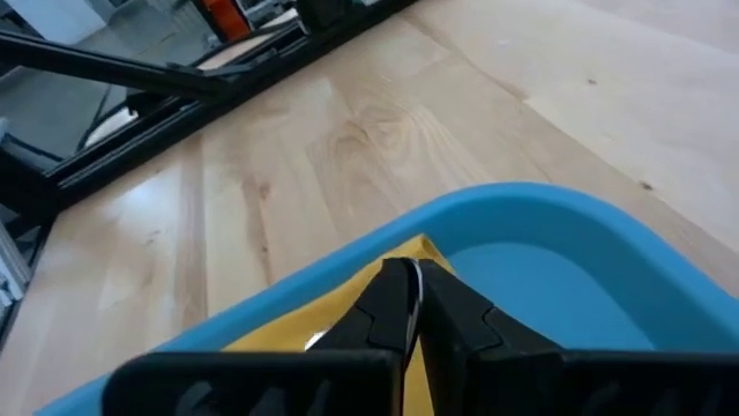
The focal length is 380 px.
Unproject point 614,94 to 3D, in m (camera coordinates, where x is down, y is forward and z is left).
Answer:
(-0.066, 0.210, -0.139)

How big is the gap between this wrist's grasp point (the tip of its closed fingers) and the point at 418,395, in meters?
0.06

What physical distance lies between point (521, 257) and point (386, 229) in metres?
0.06

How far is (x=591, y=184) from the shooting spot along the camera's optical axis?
7.18 inches

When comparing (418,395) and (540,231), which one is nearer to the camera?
(418,395)

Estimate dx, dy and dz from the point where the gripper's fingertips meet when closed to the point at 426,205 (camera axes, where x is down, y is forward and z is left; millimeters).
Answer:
(-21, 75, -17)

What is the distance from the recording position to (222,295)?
229 mm

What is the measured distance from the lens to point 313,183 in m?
0.26

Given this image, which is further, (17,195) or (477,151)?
(17,195)

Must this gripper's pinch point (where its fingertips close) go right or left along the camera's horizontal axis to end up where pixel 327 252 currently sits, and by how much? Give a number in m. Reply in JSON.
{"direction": "left", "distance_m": 0.036}

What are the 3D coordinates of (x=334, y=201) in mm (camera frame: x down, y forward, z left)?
(-6, 244, 24)

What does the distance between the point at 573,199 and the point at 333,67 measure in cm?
26.8

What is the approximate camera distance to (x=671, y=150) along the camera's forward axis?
0.580ft

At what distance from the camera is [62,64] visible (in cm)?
31.4

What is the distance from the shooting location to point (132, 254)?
0.29 meters

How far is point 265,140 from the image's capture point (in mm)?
322

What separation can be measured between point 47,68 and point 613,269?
43.2 cm

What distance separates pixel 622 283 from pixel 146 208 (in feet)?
1.15

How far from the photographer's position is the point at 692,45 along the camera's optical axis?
0.692 ft

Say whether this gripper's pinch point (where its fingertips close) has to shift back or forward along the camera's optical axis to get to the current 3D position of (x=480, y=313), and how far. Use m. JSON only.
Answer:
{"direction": "back", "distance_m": 0.039}

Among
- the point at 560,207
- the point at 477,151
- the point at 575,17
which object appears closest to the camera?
the point at 560,207

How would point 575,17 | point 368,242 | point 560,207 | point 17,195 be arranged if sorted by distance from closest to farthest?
1. point 560,207
2. point 368,242
3. point 575,17
4. point 17,195

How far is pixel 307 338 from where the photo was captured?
175 mm

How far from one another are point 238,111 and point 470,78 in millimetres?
232

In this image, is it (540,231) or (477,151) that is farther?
(477,151)

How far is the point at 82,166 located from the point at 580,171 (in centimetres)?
48.1

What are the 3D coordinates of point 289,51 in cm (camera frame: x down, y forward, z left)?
(-16.1, 37.5, 8.3)
